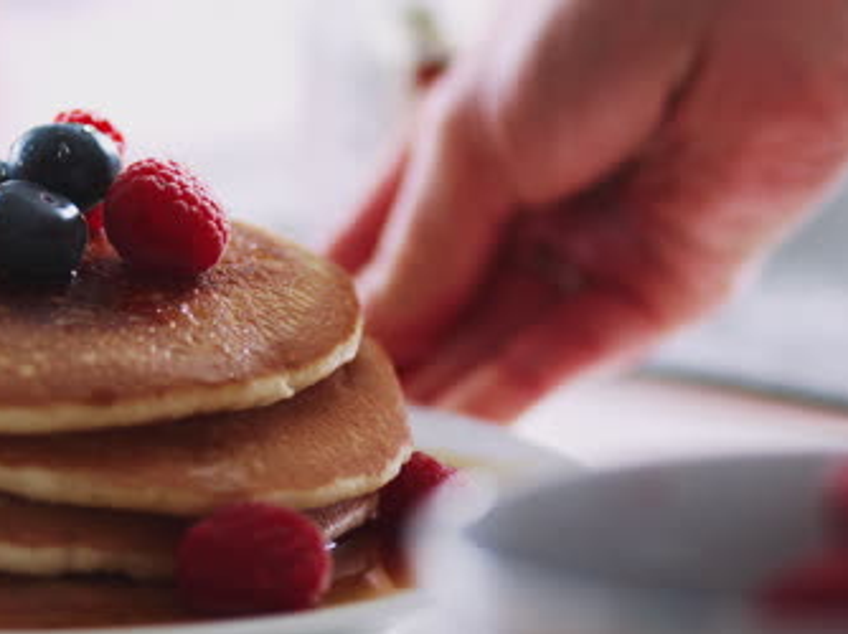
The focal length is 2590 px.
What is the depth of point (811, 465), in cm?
29.0
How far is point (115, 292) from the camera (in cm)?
41.9
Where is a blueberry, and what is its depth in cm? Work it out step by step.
Position in the image: (67, 161)
Endpoints: (13, 150), (118, 173)
Size in pixels = sqrt((118 - 13)**2 + (173 - 150)**2) = 107 px
Actual size ~ 1.8 cm
Depth = focal length * actual size / size in pixels = 2590 * 1.8 / 107 = 43.6 cm
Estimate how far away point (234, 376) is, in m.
0.402
